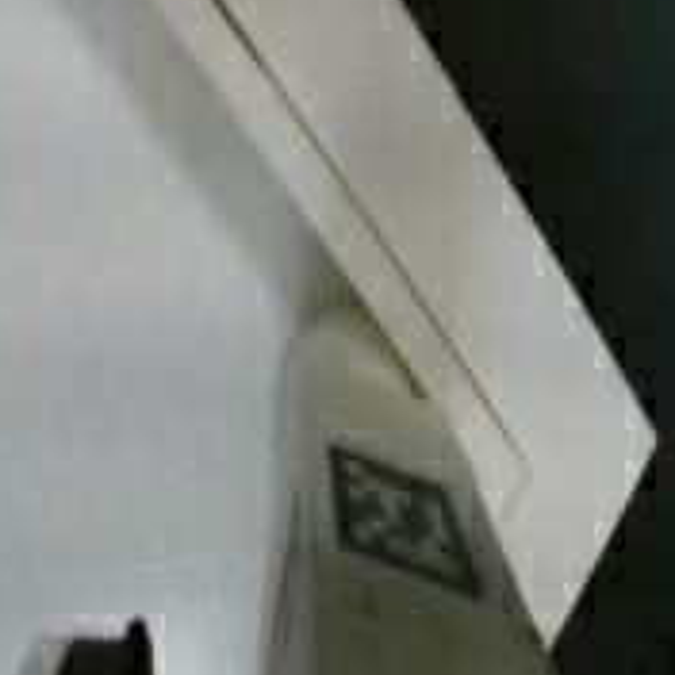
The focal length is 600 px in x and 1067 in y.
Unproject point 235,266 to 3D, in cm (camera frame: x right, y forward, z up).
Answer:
(-2.3, 14.0, 0.9)

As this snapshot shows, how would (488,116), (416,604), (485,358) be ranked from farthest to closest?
(488,116) → (485,358) → (416,604)

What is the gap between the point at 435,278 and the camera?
0.382 feet

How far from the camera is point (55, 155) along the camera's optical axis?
13.3 cm

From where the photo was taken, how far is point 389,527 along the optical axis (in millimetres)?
84

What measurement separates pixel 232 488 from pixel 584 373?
82 millimetres

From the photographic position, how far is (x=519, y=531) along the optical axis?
4.97 inches

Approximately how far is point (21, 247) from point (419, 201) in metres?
0.087

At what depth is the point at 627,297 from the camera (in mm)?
151

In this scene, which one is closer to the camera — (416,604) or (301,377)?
(416,604)

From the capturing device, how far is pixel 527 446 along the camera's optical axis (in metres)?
0.123

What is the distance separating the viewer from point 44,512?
14.4 centimetres

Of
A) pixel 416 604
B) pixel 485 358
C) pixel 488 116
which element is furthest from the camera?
pixel 488 116

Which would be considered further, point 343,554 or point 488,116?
point 488,116

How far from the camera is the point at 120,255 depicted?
137 mm

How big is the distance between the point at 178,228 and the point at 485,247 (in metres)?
0.068

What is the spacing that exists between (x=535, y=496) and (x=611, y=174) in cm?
5.2

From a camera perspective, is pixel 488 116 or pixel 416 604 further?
pixel 488 116

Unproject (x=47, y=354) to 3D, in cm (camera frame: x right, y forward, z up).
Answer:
(-6.5, 13.9, -0.2)

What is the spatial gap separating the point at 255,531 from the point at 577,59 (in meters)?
0.100

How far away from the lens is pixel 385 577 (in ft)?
0.246

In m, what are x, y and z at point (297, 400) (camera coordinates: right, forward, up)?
(-0.008, 0.115, -0.007)

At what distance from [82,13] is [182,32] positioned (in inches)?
1.43
